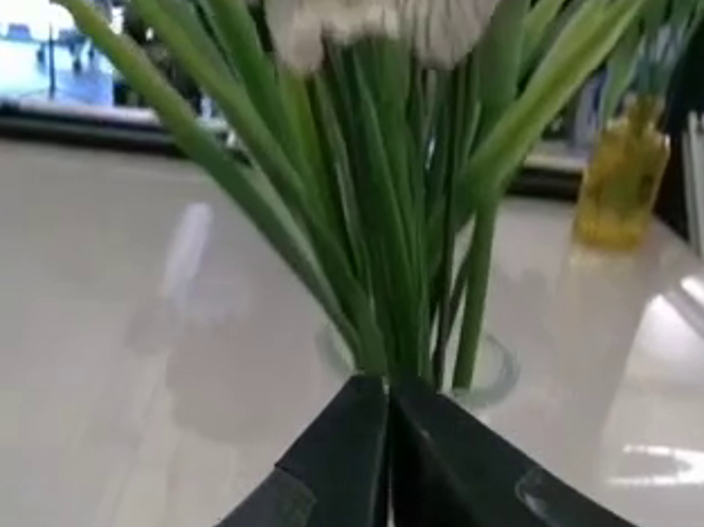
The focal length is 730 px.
the yellow vase seen at [617, 185] grip opening (centimetres)	6
the yellow vase seen at [617, 185] distance from viewpoint (centimetres)	65
length of the yellow vase seen at [617, 185] (centimetres)	14
